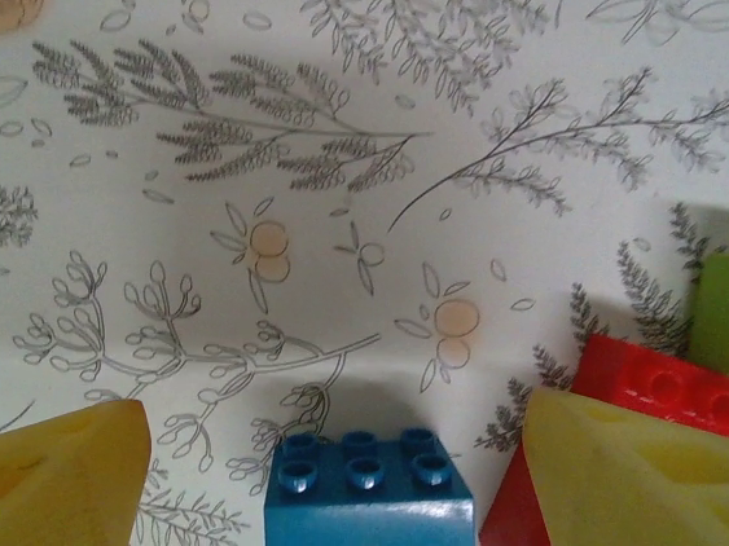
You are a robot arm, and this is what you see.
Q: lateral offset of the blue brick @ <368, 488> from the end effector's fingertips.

0.008 meters right.

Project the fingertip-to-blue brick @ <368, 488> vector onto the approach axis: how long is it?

0.010 meters.

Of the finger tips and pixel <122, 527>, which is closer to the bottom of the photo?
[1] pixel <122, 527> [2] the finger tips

[1]

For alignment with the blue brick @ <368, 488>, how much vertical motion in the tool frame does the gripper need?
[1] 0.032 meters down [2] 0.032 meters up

[1]

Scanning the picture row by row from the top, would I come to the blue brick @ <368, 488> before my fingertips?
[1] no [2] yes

[1]

